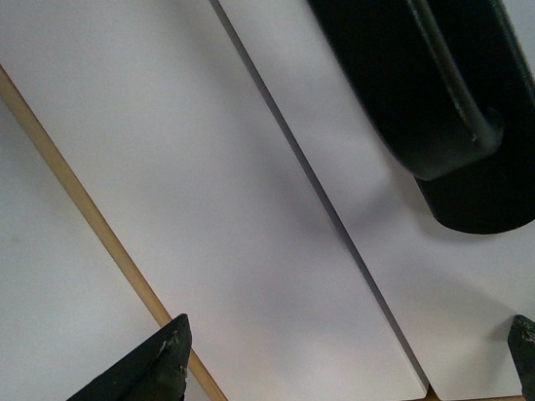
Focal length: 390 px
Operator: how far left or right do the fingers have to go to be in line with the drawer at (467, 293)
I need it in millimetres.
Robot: Right: 31 millimeters
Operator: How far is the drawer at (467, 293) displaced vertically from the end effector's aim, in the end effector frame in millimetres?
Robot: Up: 9 millimeters
